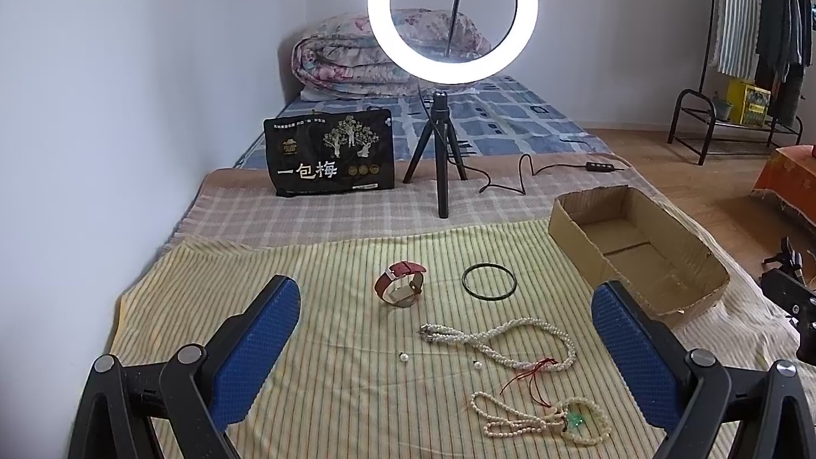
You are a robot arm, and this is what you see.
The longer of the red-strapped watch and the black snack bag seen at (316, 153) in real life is the black snack bag.
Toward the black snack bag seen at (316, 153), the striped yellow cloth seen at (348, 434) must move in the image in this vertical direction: up.
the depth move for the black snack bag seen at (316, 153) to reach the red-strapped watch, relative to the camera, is closer
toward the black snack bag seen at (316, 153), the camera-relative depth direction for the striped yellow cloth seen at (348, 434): farther
